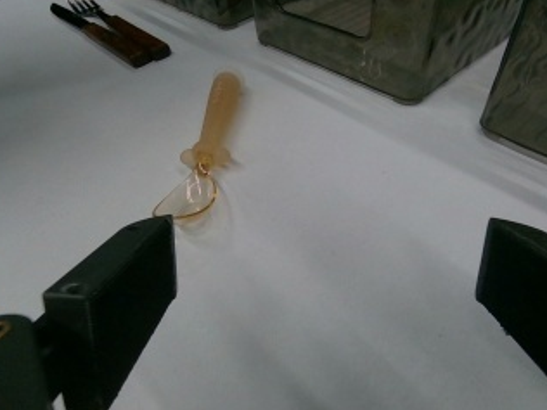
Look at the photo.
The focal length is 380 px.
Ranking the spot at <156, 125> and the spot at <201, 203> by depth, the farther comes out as the spot at <156, 125>.
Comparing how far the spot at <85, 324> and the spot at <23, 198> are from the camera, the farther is the spot at <23, 198>.
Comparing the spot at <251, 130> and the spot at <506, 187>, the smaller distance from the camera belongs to the spot at <506, 187>.
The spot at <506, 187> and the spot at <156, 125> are 201 millimeters apart.
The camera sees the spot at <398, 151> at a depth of 198 millimeters.
